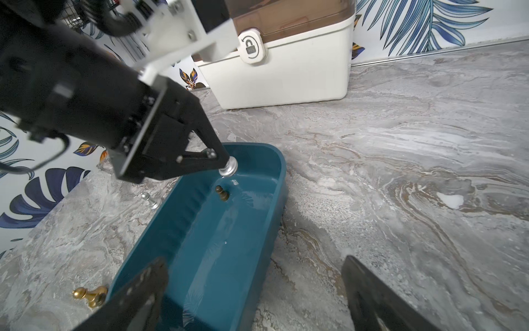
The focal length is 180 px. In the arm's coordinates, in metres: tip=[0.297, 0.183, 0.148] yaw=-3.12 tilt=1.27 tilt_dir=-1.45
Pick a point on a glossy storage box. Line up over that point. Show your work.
Glossy storage box: pixel (213, 238)
Where the gripper would land: (301, 314)
Gap right in the picture ~ -0.113 m
Gap up in the picture ~ 0.087 m
Picture right, in the arm's axes = (cos(yaw), sin(yaw)) = (cos(-3.12), sin(-3.12)) = (-1.000, -0.022)
Picture up, in the arm's axes = (-sin(yaw), cos(yaw)) = (0.022, -1.000)
Move = gap right * picture right + gap up * picture up = -0.113 * (-1.000, -0.022) + 0.087 * (0.022, -1.000) = (0.115, -0.085) m
Target = tip + move = (0.297, 0.183) + (0.115, -0.085) = (0.412, 0.098) m
Distance to move = sqrt(0.115**2 + (-0.085)**2) = 0.143 m
Lined up to begin with (within 0.02 m)? 0.143 >= 0.02, so no
